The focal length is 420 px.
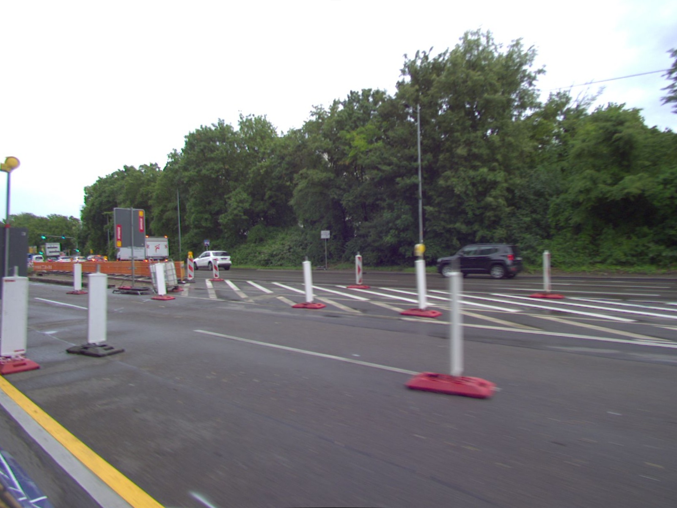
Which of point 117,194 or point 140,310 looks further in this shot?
point 117,194

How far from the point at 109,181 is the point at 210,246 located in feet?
141

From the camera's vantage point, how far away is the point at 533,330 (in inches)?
304

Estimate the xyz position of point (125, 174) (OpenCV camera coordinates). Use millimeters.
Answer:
(-38291, -13910, 75716)

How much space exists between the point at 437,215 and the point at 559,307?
1637cm

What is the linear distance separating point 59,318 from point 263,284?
10620 millimetres

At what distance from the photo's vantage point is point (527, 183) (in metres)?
24.8

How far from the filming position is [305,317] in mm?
10230

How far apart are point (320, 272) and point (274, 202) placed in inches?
756

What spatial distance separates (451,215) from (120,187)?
6618 cm

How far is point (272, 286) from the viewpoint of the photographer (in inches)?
787

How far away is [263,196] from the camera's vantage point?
46.5m

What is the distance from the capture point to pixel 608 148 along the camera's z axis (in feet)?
70.9

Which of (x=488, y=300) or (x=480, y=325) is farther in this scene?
(x=488, y=300)

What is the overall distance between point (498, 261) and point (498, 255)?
25cm

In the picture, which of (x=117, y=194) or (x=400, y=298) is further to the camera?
(x=117, y=194)

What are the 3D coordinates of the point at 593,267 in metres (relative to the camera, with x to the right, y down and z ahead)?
(12.69, 0.66, 21.00)

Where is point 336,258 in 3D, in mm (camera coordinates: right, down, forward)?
(-174, 339, 34609)

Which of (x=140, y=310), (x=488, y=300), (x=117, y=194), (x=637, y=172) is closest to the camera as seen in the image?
(x=488, y=300)

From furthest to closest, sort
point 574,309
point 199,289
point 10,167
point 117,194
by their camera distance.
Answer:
point 117,194, point 199,289, point 574,309, point 10,167

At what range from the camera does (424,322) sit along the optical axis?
9044 millimetres

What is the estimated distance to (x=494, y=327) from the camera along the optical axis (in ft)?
26.7

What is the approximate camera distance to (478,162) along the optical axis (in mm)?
25418
